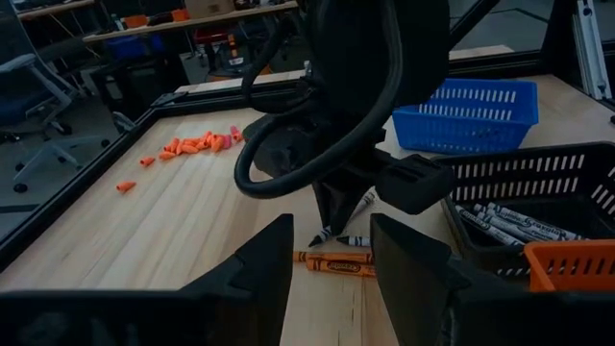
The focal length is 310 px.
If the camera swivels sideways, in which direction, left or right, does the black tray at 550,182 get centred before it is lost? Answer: right
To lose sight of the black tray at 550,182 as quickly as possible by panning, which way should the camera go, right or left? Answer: left
